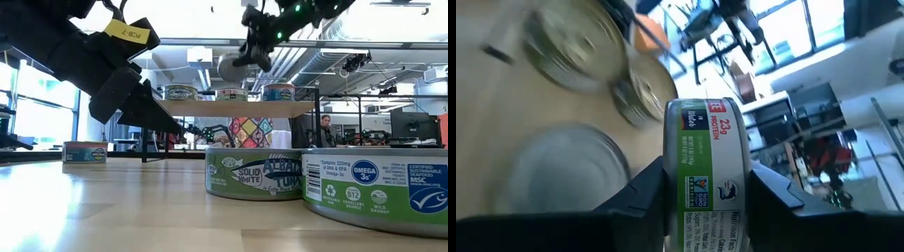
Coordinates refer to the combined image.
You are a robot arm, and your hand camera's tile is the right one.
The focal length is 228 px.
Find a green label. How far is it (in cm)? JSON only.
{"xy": [706, 175], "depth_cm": 7.9}
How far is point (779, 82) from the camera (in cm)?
448.6
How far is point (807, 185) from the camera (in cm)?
261.4
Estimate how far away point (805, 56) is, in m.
4.216
